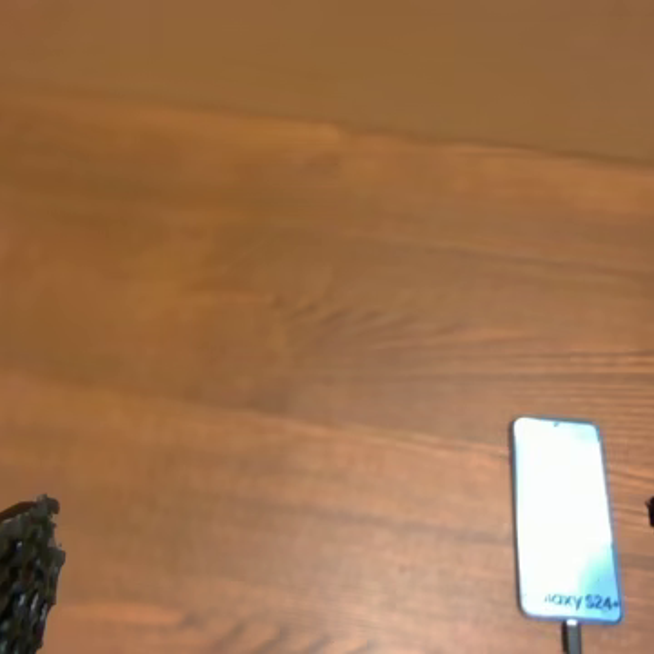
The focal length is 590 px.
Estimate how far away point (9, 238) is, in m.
0.596
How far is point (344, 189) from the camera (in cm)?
64.7
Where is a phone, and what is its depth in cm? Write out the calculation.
Position in the image: (565, 545)
Endpoints: (560, 420), (571, 618)
Span in the image = √((571 - 560)² + (618 - 420)²) = 198 px
Real span ≈ 15.7 cm
Depth = focal length × real span / span in the image = 590 × 15.7 / 198 = 46.8 cm
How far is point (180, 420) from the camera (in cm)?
50.6
